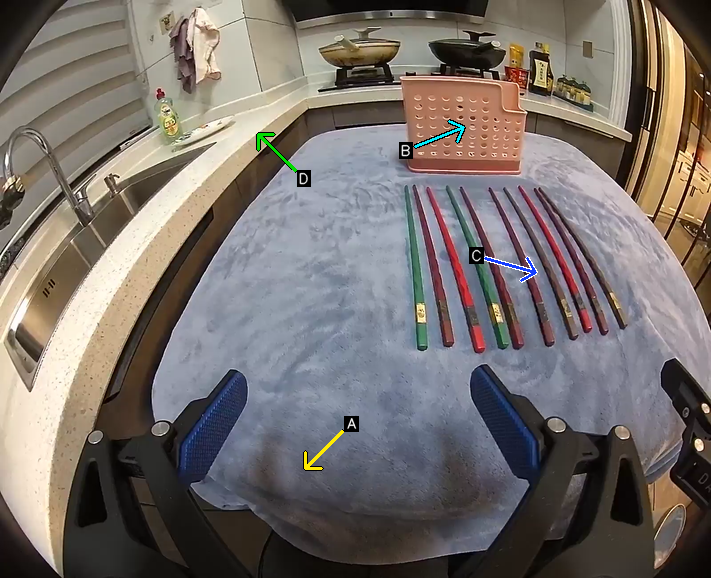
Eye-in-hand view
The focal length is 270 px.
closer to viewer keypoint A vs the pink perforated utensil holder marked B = keypoint A
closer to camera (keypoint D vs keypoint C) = keypoint C
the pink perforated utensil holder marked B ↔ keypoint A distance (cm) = 42.1
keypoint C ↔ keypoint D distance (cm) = 52.5
